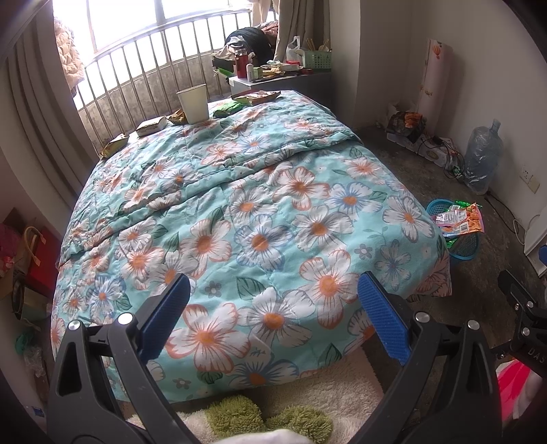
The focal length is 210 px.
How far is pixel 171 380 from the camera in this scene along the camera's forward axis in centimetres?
13.6

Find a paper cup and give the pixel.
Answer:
(192, 102)

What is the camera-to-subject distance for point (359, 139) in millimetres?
347

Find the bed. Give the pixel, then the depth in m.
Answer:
(260,218), 0.250 m

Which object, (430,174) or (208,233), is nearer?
(208,233)

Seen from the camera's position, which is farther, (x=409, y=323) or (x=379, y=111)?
(x=379, y=111)

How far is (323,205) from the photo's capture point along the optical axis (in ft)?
0.828

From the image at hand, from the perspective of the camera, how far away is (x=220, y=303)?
18.1 cm

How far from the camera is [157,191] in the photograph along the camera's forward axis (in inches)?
11.04

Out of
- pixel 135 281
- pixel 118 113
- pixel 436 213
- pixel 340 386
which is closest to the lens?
pixel 340 386

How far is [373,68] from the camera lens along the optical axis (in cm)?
101.3

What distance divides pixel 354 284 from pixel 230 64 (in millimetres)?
1863

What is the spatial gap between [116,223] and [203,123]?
0.285 metres

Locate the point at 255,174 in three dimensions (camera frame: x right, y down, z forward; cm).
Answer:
(-2.9, -6.3, 30.2)

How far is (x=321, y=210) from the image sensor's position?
0.247 m

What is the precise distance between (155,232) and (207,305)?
0.127 m

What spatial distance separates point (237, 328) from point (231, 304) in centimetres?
2.5

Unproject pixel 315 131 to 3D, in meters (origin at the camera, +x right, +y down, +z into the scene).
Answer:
(0.071, -0.152, 0.345)

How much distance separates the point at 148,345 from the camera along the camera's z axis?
0.179 feet
